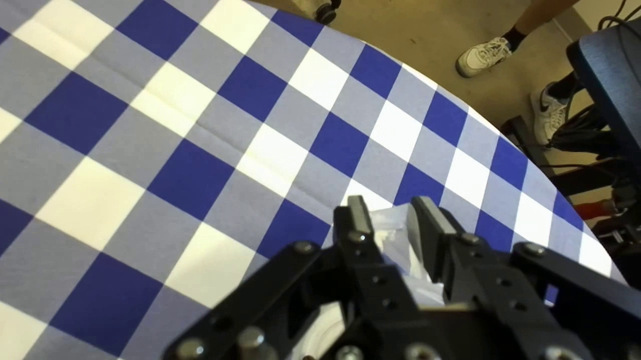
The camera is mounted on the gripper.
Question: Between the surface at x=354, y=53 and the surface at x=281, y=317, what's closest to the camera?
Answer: The surface at x=281, y=317 is nearer.

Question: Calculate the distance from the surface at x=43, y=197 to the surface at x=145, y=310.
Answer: It comes to 9.0 centimeters.

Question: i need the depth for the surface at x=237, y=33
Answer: The camera is 30.1 centimeters from the surface at x=237, y=33.

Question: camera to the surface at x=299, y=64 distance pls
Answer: Maybe 31.3 centimeters.

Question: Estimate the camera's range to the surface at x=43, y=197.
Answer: 21.8 centimeters, roughly.

